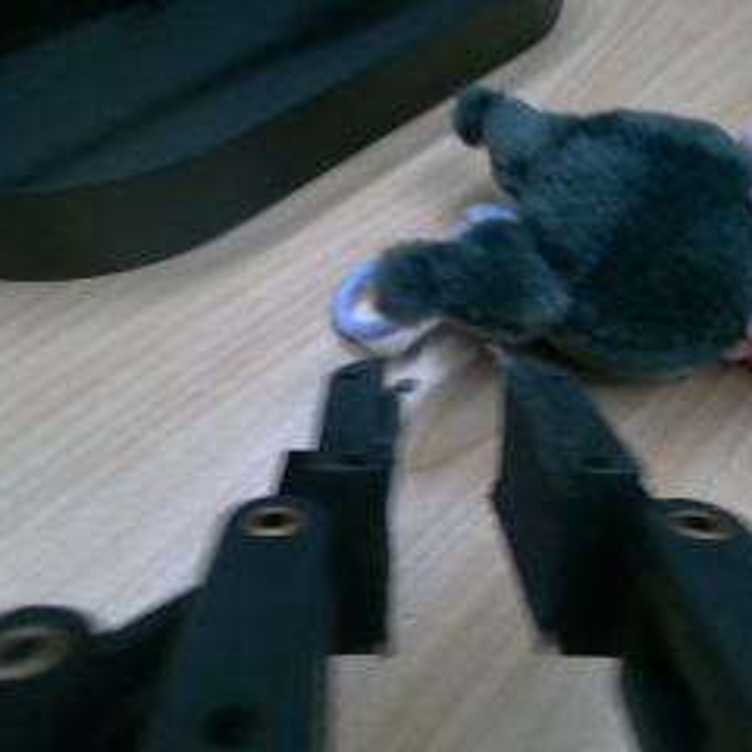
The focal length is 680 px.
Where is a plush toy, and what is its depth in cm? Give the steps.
Position in the image: (690, 249)
Edge pixels: (656, 374), (695, 120)
Apparent size = √((695 - 656)² + (374 - 120)²) = 257 px
True size ≈ 5.9 cm
Depth = focal length · true size / apparent size = 680 · 5.9 / 257 = 15.6 cm
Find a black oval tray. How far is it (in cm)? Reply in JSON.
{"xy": [57, 133], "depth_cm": 23.0}
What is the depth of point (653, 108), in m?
0.245
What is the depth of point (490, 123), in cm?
18.7
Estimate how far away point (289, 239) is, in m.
0.203
